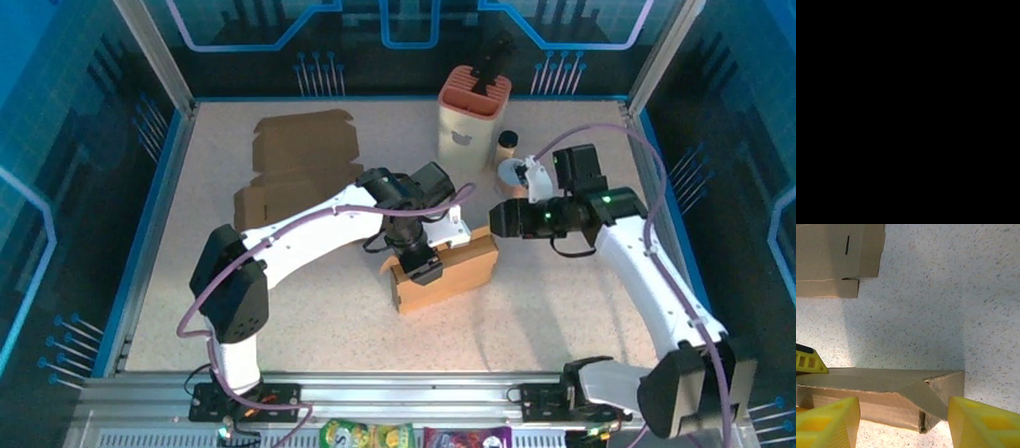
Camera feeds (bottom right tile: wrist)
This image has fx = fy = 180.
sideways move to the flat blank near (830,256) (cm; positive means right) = -15.5
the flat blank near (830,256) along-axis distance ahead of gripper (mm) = 362
